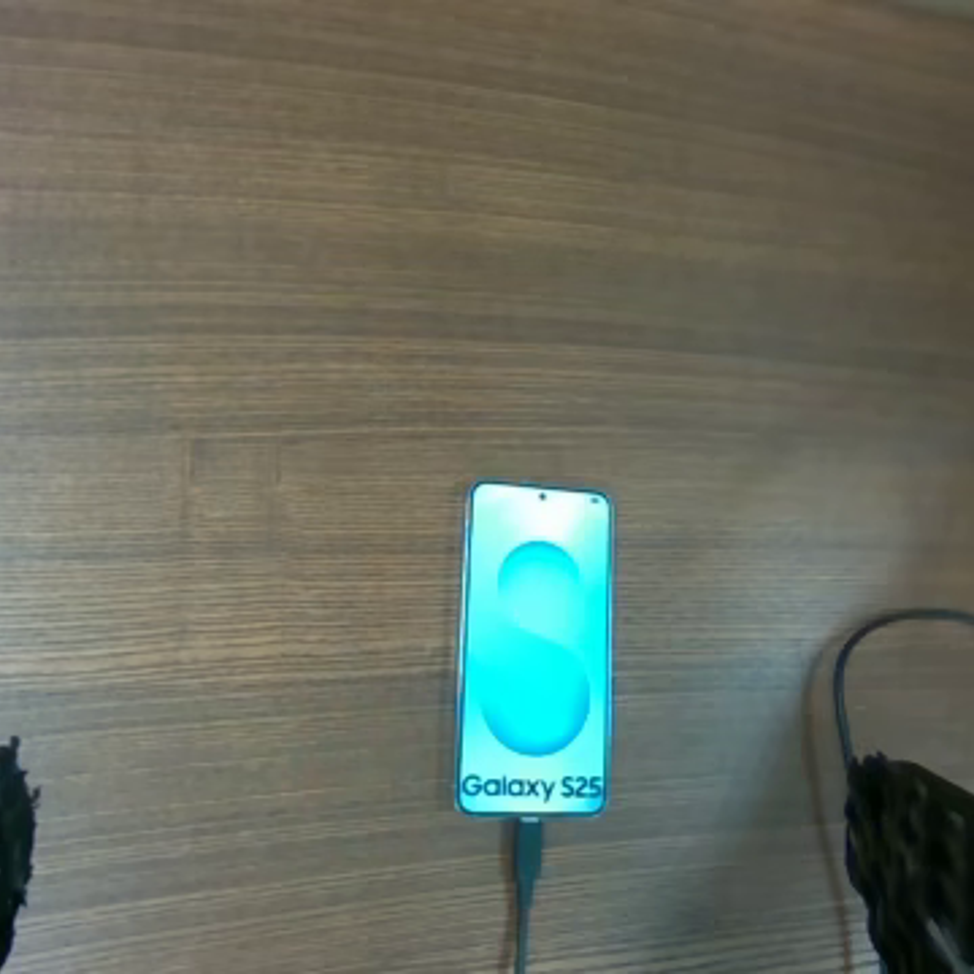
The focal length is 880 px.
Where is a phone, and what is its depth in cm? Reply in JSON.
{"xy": [537, 580], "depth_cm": 39.9}
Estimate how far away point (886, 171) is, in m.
0.513
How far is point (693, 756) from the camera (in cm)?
41.3
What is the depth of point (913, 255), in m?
0.506
